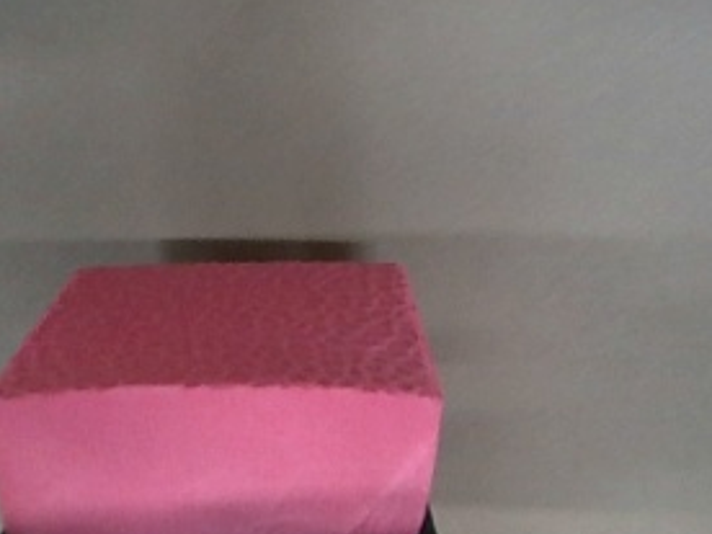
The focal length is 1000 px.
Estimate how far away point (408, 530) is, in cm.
13.1
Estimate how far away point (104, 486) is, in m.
0.13
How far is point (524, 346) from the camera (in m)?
0.20
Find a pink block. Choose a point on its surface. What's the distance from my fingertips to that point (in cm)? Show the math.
Where the fingertips would meet: pixel (224, 527), depth ≈ 16.4 cm
Pink block: pixel (212, 432), depth ≈ 12.6 cm
Forward = object depth - fingertip depth = 12.6 - 16.4 = -3.8 cm
Right of the fingertips ≈ 0.1 cm
Down from the fingertips ≈ -2.6 cm
Total distance = sqrt(forward^2 + right^2 + down^2) = sqrt((-3.8)^2 + 0.1^2 + (-2.6)^2) = 4.6 cm
